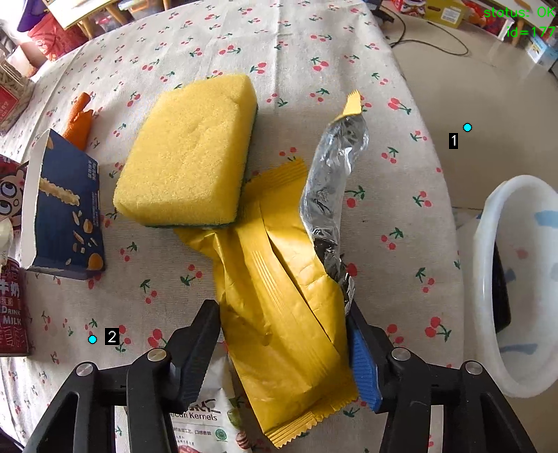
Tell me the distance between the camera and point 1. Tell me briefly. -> 40.3 centimeters, roughly.
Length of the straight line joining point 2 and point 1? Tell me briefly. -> Looks like 78.1 centimeters.
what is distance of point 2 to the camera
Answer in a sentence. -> The camera is 14.6 centimeters from point 2.
